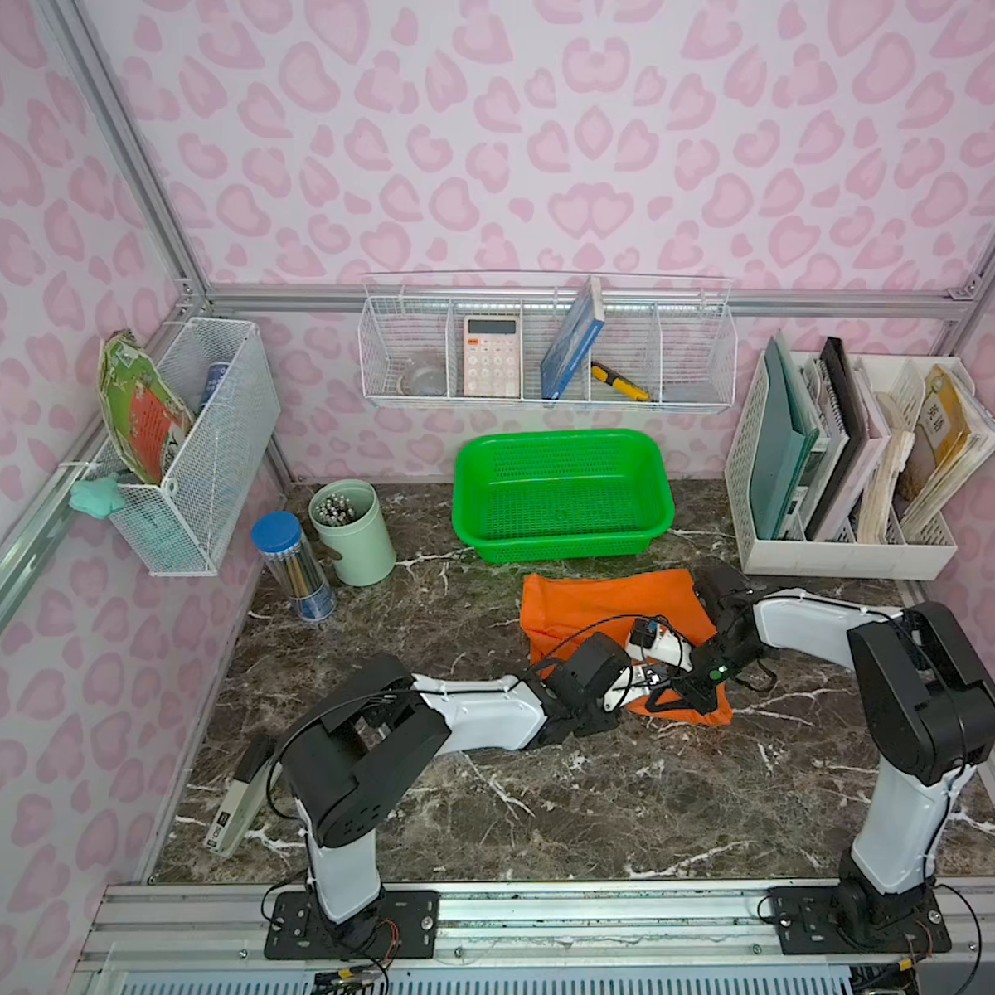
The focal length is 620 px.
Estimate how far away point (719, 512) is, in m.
1.181
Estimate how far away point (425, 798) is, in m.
0.849
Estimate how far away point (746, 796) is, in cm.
85.0
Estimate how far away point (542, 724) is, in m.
0.653
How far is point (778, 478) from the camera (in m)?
0.928
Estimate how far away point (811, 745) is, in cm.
89.1
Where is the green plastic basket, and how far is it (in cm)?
(531, 495), 120.8 cm
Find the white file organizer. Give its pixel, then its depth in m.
(804, 462), 0.883 m
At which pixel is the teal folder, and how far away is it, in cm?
(786, 446), 88.2 cm
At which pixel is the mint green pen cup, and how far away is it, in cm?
(348, 510), 95.4 cm
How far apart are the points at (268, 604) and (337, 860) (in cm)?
60.6
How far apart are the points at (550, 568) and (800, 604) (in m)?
0.503
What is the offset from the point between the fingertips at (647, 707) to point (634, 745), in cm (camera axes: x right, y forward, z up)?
-2.1, -1.4, -5.1
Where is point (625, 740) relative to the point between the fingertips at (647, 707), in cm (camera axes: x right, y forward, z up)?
-3.4, -0.9, -4.6
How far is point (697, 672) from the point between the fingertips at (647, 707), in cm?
11.5
